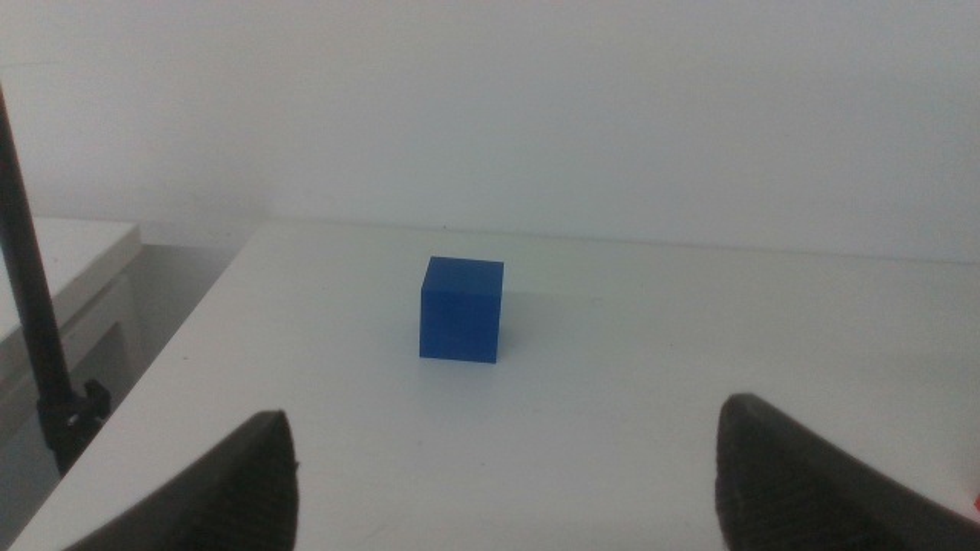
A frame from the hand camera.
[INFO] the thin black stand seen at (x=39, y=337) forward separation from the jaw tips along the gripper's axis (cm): 29.4
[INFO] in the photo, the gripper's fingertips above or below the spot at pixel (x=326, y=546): above
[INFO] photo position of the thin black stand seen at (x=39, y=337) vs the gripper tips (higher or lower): higher
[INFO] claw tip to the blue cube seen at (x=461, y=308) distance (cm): 32.2
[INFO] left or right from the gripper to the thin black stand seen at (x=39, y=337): left
